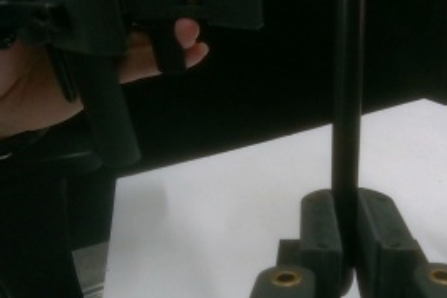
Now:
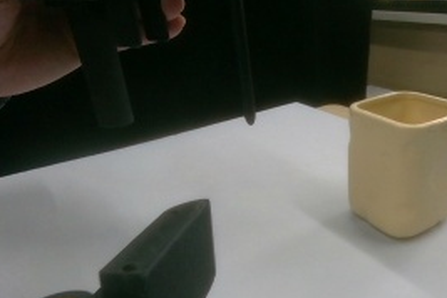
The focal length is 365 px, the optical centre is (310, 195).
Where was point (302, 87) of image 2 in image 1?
[428, 81]
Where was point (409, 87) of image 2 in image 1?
out of view
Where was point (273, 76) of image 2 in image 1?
[396, 67]
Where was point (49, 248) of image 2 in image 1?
[156, 261]
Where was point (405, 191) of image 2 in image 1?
out of view
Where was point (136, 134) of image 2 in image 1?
[254, 130]
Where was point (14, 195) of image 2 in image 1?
[137, 195]
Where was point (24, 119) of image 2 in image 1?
[160, 116]
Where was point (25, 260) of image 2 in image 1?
[135, 272]
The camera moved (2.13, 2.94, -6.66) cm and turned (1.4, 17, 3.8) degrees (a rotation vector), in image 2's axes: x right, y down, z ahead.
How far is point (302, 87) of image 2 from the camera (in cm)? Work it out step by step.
In image 1: (428, 81)
Lens distortion: small
With the camera's turn undone = (428, 81) rotated by (-1.4, -17, -3.8) degrees = (308, 92)
Shift in x = 308 − 302 = 6 px, too small to triangulate
Estimated depth ≈ 120.3 cm
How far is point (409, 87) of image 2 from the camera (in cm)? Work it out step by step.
In image 1: out of view, so can't triangulate
Estimated depth ≈ 179.3 cm
